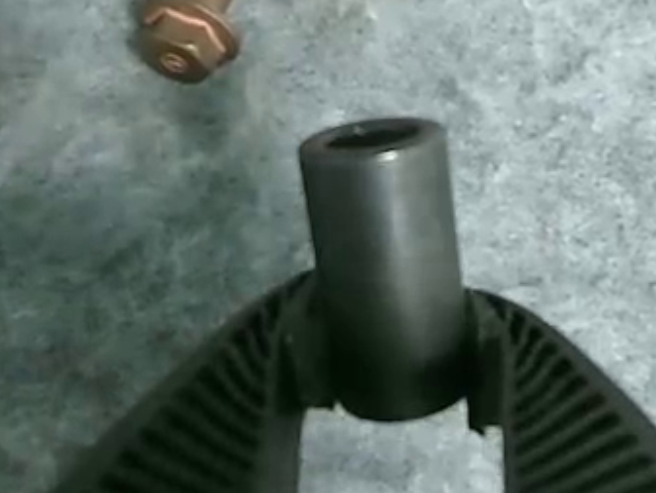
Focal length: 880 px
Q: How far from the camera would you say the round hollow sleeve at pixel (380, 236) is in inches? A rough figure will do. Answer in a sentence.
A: The camera is separated from the round hollow sleeve at pixel (380, 236) by 4 in.
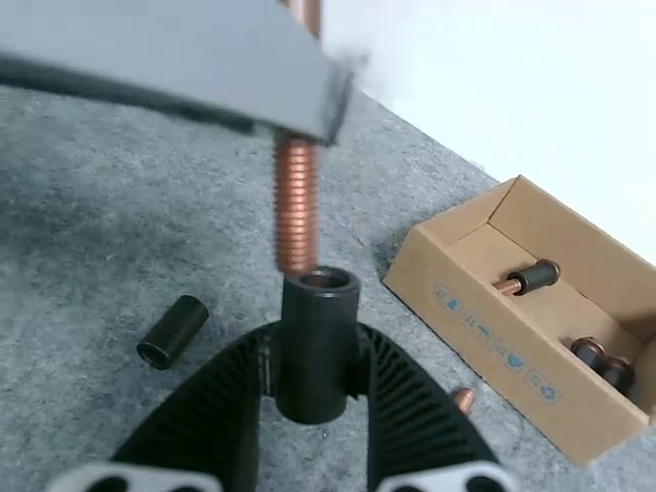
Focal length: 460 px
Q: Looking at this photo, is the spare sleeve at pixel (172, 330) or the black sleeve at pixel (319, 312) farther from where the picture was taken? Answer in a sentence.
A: Of the spare sleeve at pixel (172, 330) and the black sleeve at pixel (319, 312), the more distant from the viewpoint is the spare sleeve.
